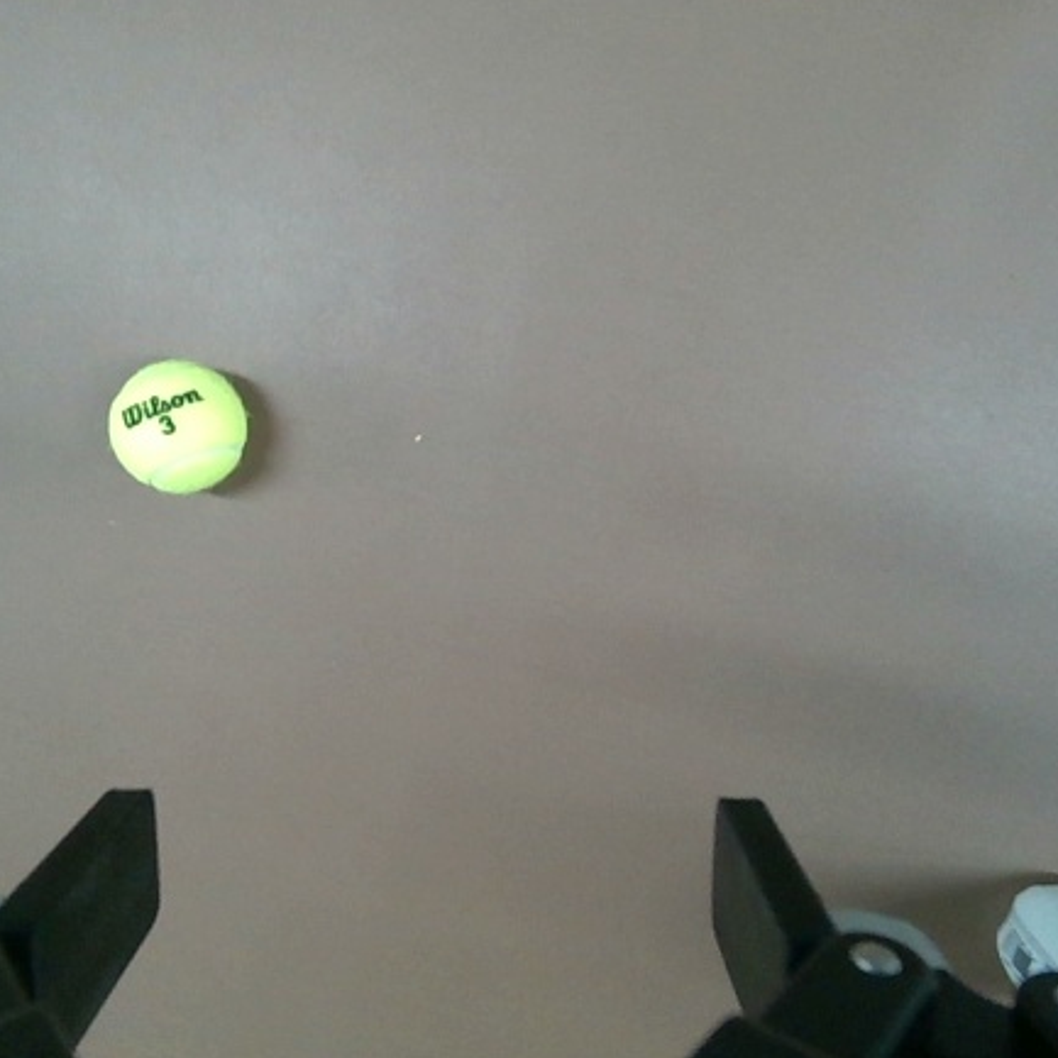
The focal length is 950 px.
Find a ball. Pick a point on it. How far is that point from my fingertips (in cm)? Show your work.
Where the fingertips would meet: pixel (436, 850), depth ≈ 16.4 cm
Ball: pixel (177, 419), depth ≈ 46.9 cm
Forward = object depth − fingertip depth = 46.9 − 16.4 = 30.5 cm
Right of the fingertips ≈ -14.8 cm
Down from the fingertips ≈ -9.8 cm
Total distance = √(forward² + right² + down²) = √(30.5² + (-14.8)² + (-9.8)²) = 35.3 cm
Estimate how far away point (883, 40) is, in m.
0.483
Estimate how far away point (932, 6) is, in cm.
48.0
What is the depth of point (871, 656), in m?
0.518
